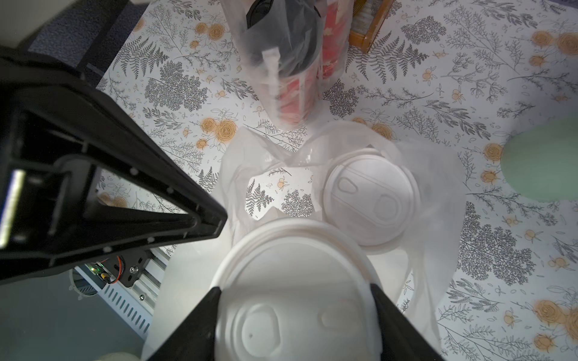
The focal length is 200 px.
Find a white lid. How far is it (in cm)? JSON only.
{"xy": [293, 277], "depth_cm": 9.2}
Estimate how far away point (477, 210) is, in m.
0.316
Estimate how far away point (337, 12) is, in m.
0.248
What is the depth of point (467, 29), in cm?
36.2
